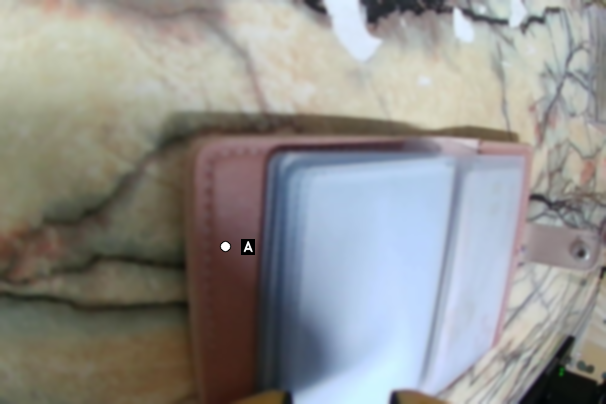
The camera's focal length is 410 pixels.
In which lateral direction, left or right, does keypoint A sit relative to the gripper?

left

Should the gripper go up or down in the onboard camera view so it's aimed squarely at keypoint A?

up

